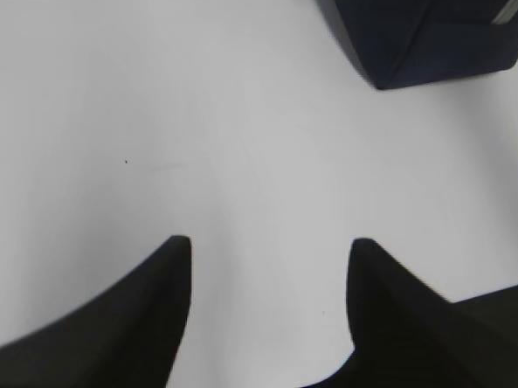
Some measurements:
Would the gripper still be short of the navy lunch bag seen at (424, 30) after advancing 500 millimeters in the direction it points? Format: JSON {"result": false}
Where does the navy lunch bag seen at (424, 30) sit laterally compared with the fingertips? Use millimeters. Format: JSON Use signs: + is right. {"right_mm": 112}
